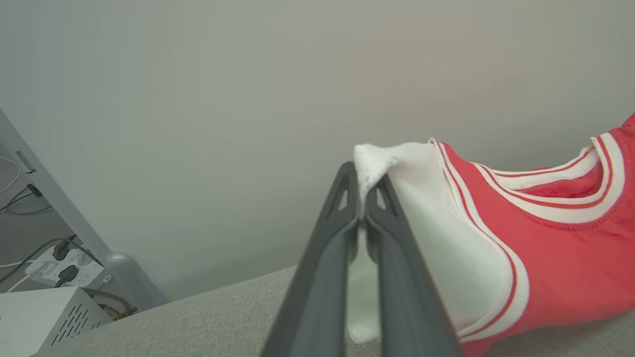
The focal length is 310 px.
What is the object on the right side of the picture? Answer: It is a red garment with white sleeve and striped white trim at the neck.
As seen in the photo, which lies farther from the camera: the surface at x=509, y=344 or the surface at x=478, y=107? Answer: the surface at x=478, y=107
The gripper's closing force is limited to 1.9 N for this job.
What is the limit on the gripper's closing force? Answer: The closing force is limited to 1.9 N.
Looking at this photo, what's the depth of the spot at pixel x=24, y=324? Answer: 55.5 cm
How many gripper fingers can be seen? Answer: Two fingers
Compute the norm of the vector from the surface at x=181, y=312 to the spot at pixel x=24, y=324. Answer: 44.2 cm
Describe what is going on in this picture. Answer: A dark two-fingered gripper pinches the white sleeve of a red and white garment on a grey surface, with a pale panel behind it and cables and plugs off to the left.
